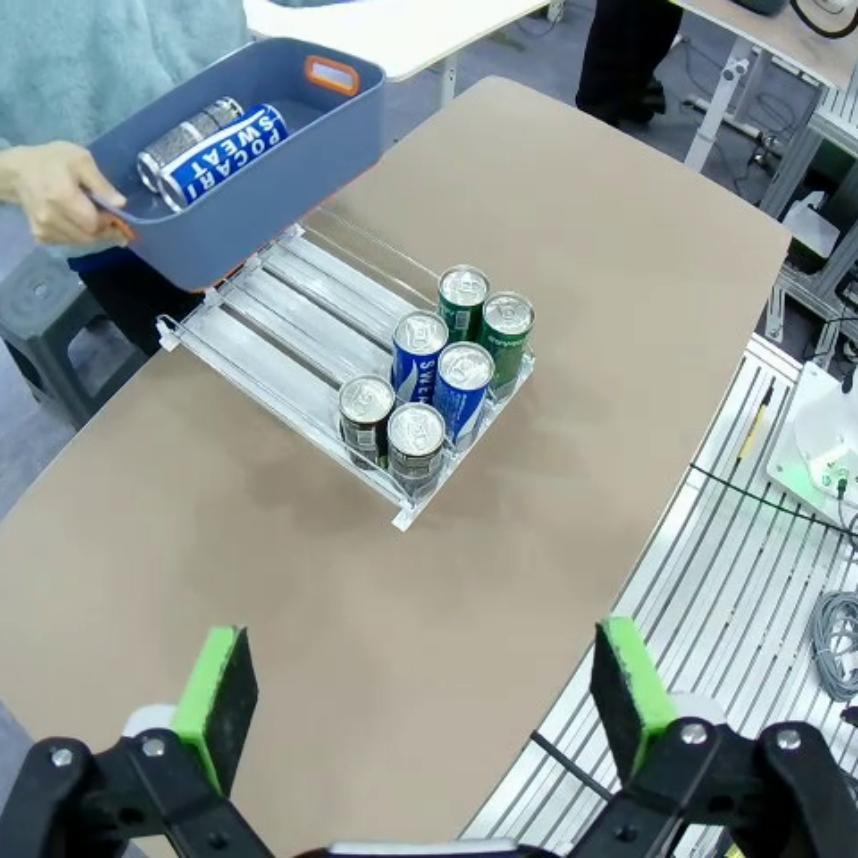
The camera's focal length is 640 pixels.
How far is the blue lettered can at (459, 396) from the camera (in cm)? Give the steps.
Actual size ≈ 4.9 cm
Edge pixels: (435, 394), (486, 400)
Size in pixels = √((486 − 435)² + (400 − 394)²) = 51 px
Depth = focal length × actual size ÷ size in pixels = 640 × 4.9 ÷ 51 = 61.5 cm
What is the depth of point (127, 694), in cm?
56.5
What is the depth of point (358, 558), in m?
0.645
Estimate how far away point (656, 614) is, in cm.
76.3
